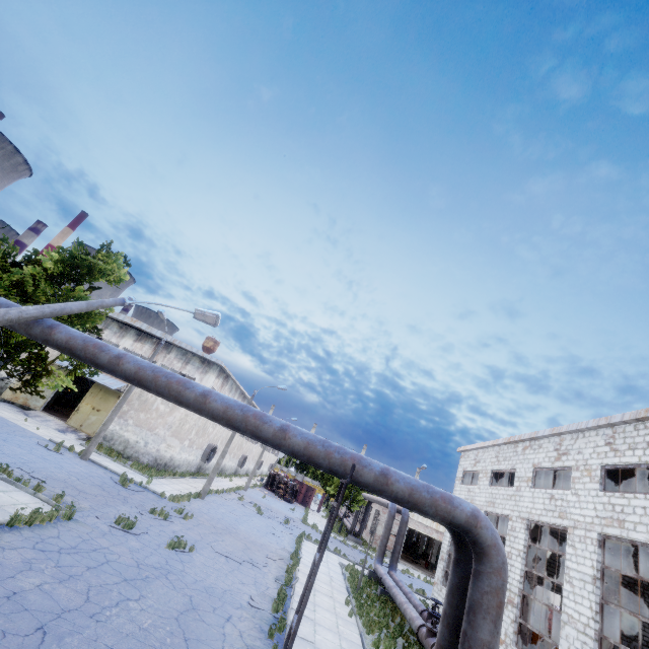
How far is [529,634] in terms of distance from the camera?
1477cm

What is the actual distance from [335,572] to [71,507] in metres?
16.3

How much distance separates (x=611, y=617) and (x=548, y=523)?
139 inches

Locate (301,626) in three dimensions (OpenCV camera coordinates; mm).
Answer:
(-814, 10764, 11578)

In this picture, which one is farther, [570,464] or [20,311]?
[570,464]

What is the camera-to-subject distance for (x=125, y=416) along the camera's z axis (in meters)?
27.7

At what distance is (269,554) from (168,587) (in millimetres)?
9771

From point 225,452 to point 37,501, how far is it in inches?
583

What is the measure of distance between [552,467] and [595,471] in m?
2.87

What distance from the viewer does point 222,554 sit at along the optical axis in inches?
593

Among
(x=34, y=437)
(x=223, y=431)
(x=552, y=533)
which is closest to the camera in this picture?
(x=34, y=437)

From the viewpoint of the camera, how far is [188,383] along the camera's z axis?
7.12 m

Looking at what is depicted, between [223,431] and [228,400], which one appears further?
[223,431]

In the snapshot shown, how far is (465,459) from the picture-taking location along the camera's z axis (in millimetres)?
25672

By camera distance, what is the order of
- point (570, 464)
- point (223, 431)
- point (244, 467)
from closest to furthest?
point (570, 464) → point (223, 431) → point (244, 467)

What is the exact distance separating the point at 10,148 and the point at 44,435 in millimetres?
94390

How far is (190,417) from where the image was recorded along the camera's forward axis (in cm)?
2797

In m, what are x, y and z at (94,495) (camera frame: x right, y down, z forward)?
(-10.78, 8.02, 15.23)

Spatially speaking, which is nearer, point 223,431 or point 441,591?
point 441,591

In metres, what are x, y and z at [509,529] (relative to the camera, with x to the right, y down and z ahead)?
(9.85, 10.93, 17.27)

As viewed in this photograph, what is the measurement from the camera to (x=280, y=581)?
15055mm

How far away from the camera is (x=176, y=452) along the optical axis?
28047 millimetres

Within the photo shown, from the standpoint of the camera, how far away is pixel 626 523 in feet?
37.0
